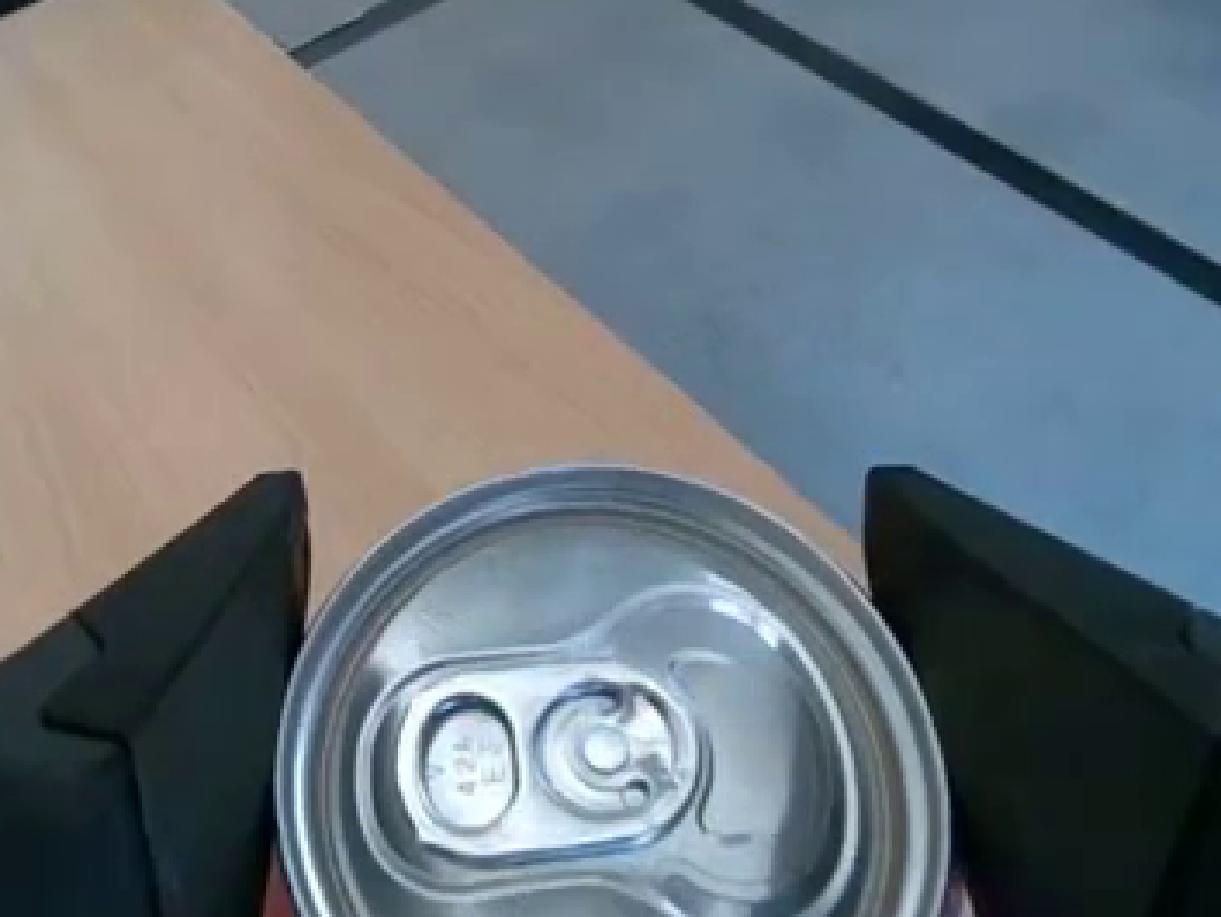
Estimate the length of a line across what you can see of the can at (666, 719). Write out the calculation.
True size ≈ 4.8 cm
Edges: (285, 719), (928, 719)
Apparent size = 928 - 285 = 643 px
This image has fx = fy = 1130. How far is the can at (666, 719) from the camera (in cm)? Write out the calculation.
Distance from the camera = focal length * true size / apparent size = 1130 * 4.8 / 643 = 8.4 cm
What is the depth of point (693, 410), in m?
0.262
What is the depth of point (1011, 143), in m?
1.615
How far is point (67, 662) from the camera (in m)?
0.069
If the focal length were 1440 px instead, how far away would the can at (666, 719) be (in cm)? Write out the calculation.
Distance from the camera = focal length * true size / apparent size = 1440 * 4.8 / 643 = 10.7 cm
